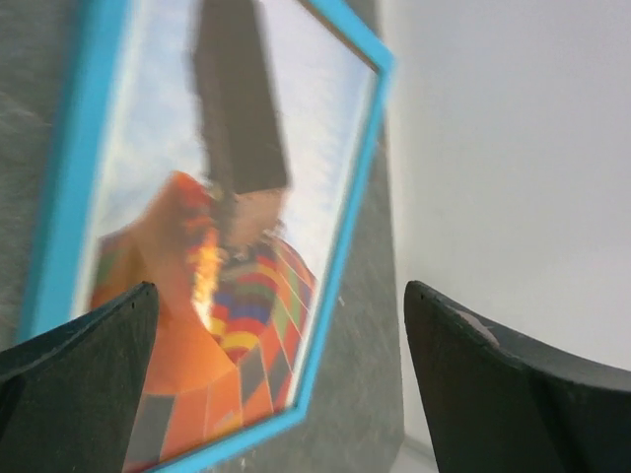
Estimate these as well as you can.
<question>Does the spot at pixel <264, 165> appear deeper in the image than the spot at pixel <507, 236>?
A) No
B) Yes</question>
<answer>A</answer>
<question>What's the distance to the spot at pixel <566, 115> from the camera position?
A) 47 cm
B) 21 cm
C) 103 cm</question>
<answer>A</answer>
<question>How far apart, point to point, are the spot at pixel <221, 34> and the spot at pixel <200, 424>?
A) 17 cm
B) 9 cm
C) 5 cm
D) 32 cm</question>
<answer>D</answer>
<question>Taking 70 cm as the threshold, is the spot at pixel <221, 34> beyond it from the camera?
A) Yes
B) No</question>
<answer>B</answer>
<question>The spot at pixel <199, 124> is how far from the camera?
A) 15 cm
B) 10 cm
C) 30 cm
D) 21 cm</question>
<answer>C</answer>
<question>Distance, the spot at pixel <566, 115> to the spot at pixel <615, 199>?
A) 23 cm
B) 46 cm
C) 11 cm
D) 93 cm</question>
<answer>C</answer>
